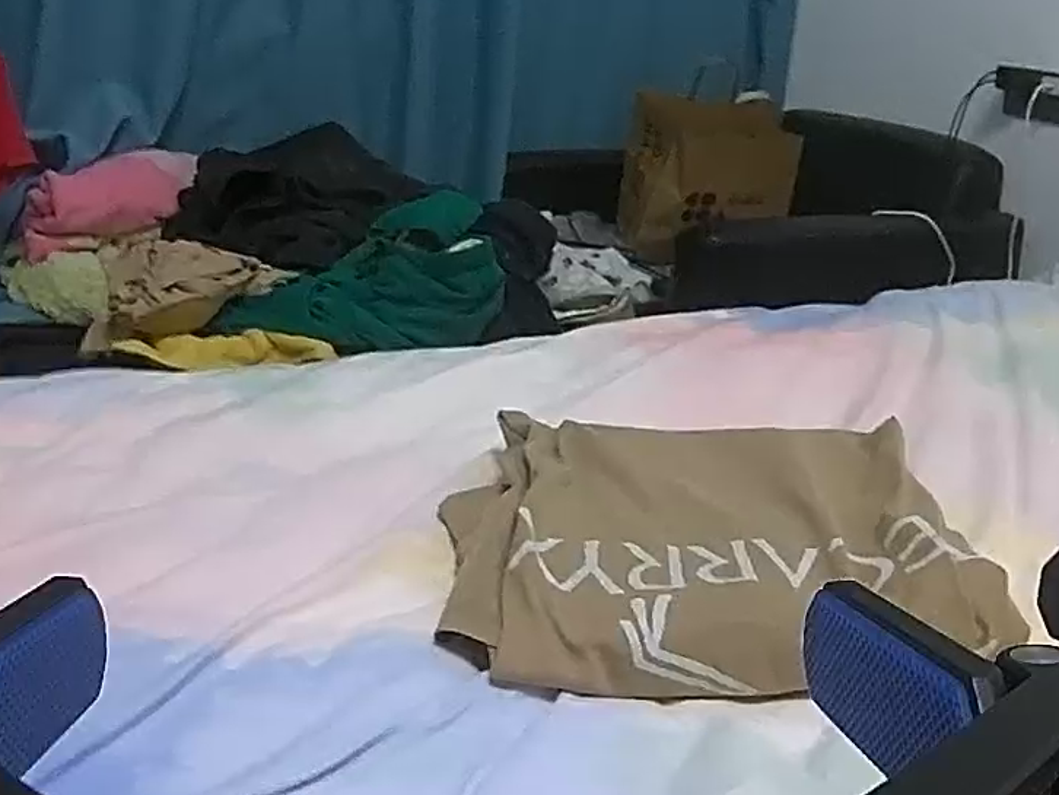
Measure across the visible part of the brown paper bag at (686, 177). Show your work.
Real size: about 30.1 cm
Endpoints: (623, 173), (792, 186)
Apparent size = sqrt((792 - 623)^2 + (186 - 173)^2) = 169 px
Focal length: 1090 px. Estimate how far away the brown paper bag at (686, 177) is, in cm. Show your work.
Distance = focal length * real size / apparent size = 1090 * 30.1 / 169 = 194.1 cm
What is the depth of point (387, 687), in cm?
45.4
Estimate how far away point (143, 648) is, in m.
0.462
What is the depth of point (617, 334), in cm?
88.9
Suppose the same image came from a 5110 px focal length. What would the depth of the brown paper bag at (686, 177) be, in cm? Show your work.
Distance = focal length * real size / apparent size = 5110 * 30.1 / 169 = 910.1 cm
